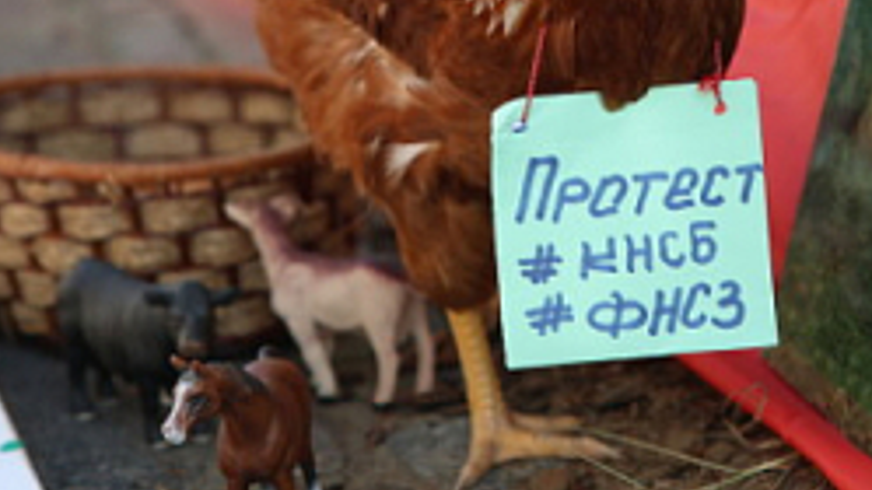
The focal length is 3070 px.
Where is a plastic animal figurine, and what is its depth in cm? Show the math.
Location: (337, 302)
Edge pixels: (229, 204), (432, 386)
Size in pixels = √((432 - 229)² + (386 - 204)²) = 273 px
True size ≈ 10.7 cm
Depth = focal length · true size / size in pixels = 3070 · 10.7 / 273 = 120.3 cm
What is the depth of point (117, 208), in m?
1.238
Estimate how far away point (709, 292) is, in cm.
108.0
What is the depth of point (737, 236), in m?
1.083
